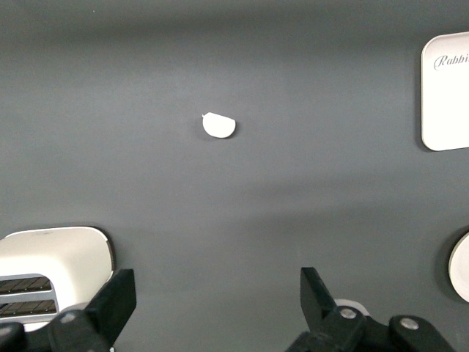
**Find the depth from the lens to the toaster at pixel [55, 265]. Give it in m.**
Depth: 0.447 m.

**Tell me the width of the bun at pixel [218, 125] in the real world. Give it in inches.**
1.6 in

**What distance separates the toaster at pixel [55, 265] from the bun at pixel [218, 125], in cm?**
36.1 cm

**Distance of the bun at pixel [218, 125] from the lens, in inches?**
21.3 in from the camera.

